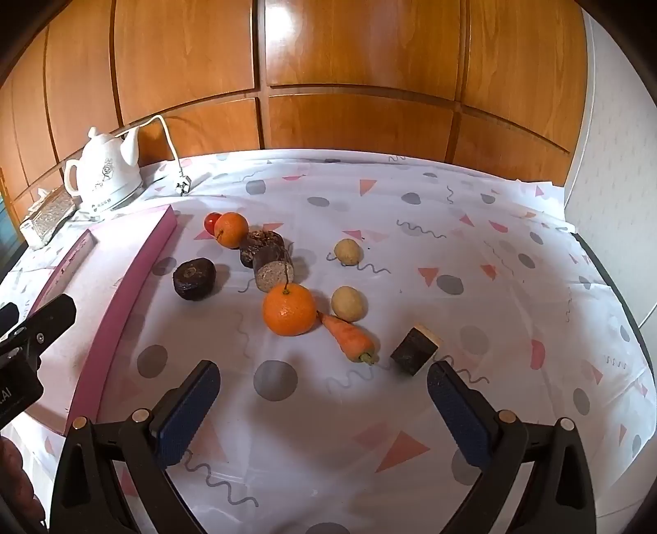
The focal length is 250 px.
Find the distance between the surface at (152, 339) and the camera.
around 17.9 cm
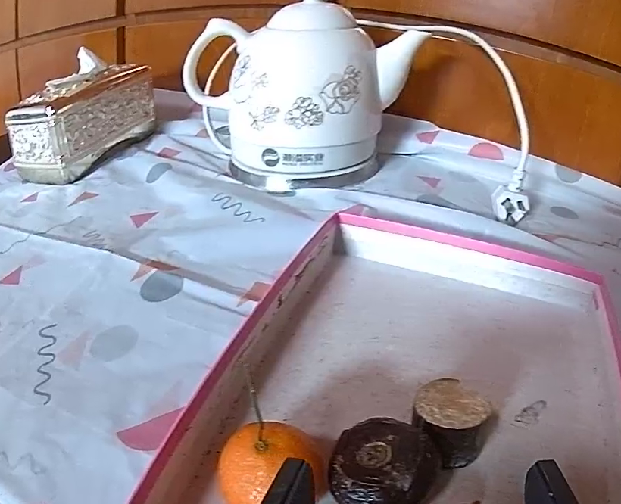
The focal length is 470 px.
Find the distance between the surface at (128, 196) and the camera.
around 43.9 cm
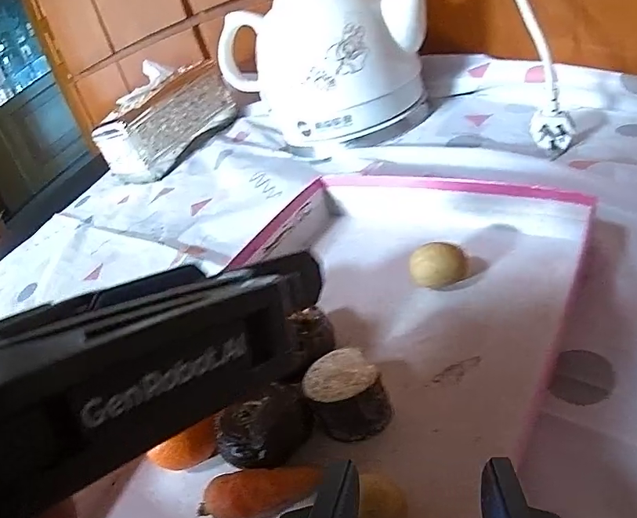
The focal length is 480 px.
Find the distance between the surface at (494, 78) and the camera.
around 43.2 cm
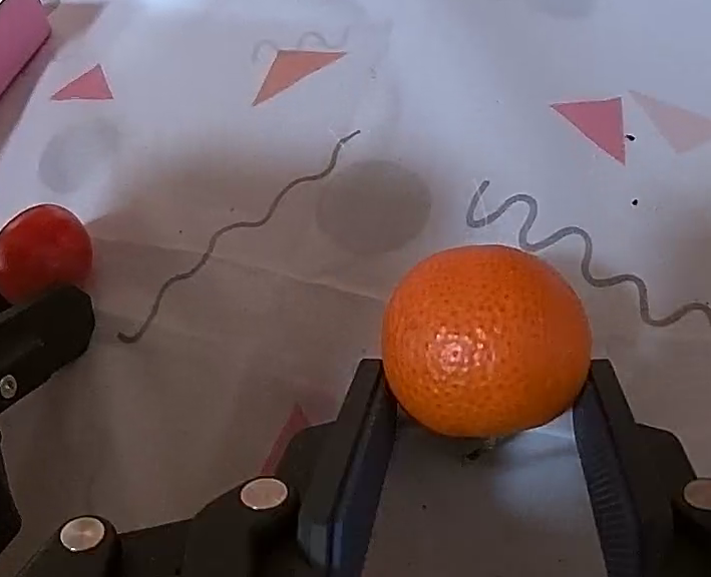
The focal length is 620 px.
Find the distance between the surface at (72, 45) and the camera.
around 23.4 cm
